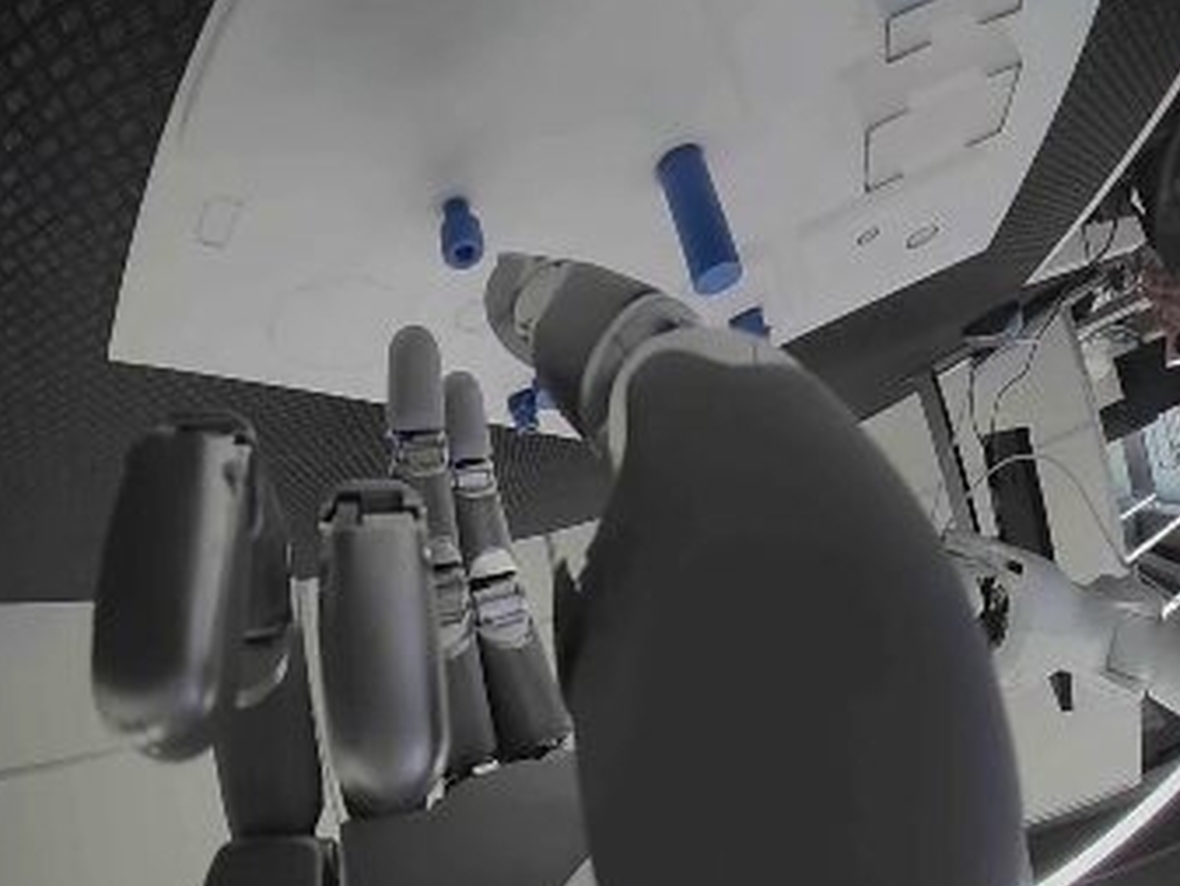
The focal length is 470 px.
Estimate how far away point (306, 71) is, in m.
0.087
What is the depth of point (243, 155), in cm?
9.8
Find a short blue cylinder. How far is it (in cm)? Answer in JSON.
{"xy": [709, 250], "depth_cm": 13.2}
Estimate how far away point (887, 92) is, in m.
0.121
